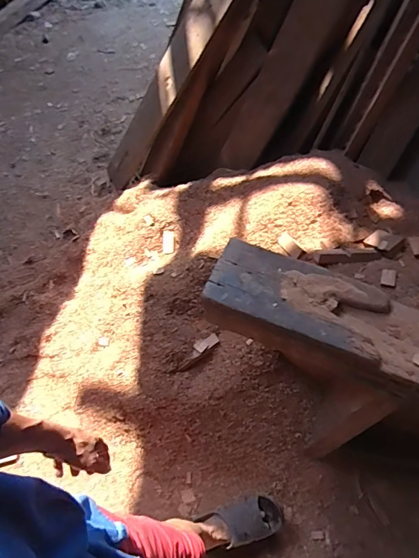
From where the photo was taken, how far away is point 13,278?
1.622m

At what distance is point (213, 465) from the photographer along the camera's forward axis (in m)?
1.264

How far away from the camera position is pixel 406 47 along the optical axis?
3.631ft

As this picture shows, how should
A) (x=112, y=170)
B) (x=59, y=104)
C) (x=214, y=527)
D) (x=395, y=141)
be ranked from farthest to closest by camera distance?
(x=59, y=104) → (x=112, y=170) → (x=395, y=141) → (x=214, y=527)

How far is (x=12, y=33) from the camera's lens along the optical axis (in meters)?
2.165

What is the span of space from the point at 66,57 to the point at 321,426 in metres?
2.299

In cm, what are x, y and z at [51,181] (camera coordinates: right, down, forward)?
(-72.7, -45.1, 188.3)

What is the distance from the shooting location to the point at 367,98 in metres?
1.266

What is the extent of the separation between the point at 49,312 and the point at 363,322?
113.2 centimetres

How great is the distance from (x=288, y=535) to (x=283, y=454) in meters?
0.222

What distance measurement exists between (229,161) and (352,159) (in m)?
0.486

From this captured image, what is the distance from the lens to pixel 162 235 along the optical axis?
4.926 ft

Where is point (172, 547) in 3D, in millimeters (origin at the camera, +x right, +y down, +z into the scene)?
(-65, 480, 729)

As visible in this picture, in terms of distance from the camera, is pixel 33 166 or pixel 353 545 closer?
pixel 353 545

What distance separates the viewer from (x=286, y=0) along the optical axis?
1372 mm

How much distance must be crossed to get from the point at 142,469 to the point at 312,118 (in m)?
1.297

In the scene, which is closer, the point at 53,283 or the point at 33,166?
the point at 53,283

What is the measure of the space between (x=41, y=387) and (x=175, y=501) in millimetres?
588

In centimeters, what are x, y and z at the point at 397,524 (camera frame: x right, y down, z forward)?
(57.8, 75.5, 125.6)

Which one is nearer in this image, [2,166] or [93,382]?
[93,382]

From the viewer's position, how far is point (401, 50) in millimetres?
1123

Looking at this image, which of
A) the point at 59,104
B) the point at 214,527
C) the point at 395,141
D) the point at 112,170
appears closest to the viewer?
the point at 214,527

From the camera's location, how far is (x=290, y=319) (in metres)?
0.835
